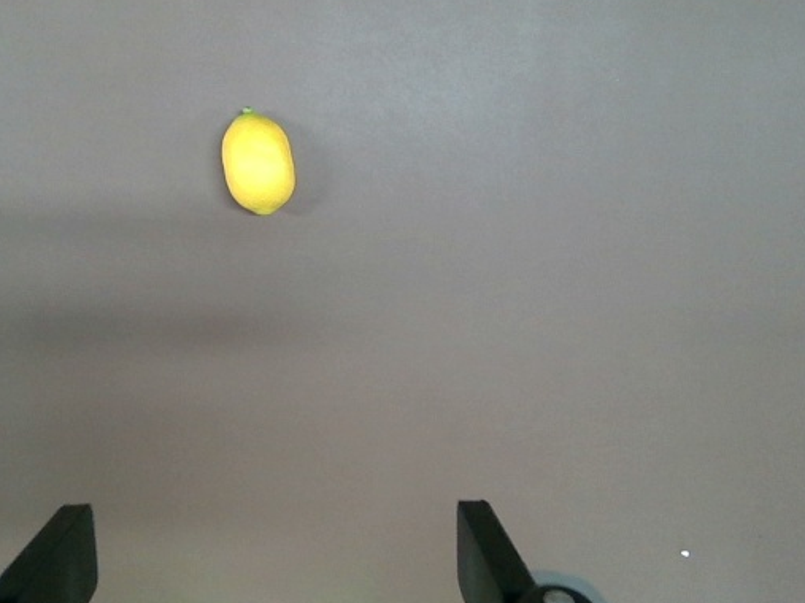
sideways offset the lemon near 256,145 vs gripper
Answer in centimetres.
About 3.7 cm to the left.
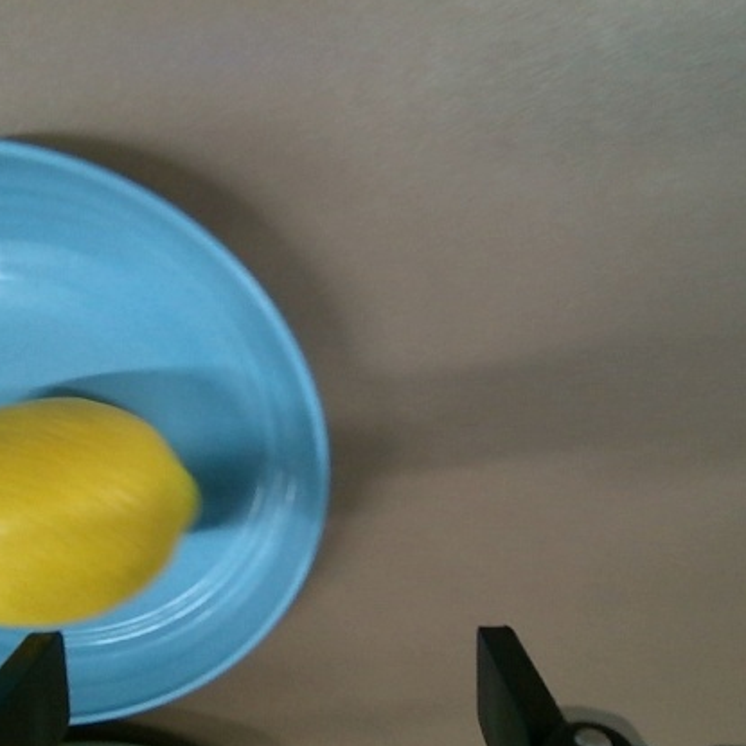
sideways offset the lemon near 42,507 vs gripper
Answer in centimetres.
About 5.9 cm to the left.
